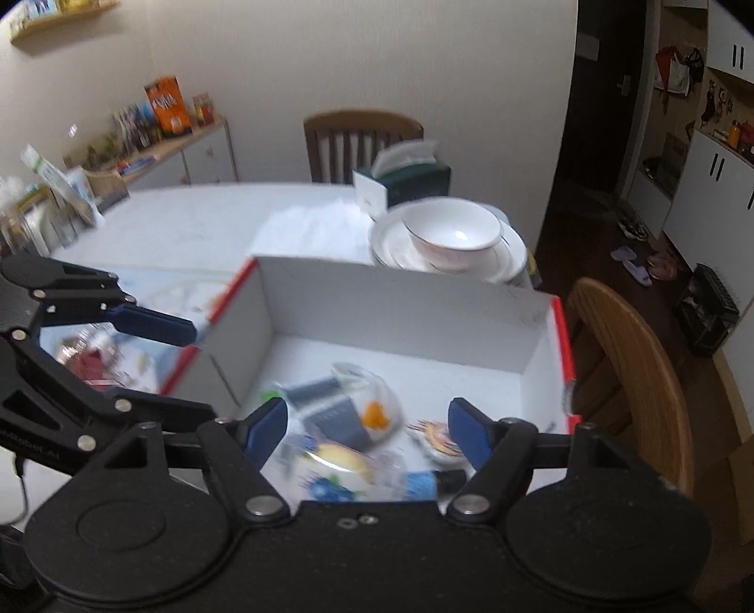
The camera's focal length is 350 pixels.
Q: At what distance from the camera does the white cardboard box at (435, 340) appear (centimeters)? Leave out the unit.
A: 33.9
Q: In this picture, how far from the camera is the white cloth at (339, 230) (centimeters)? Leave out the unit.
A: 53.9
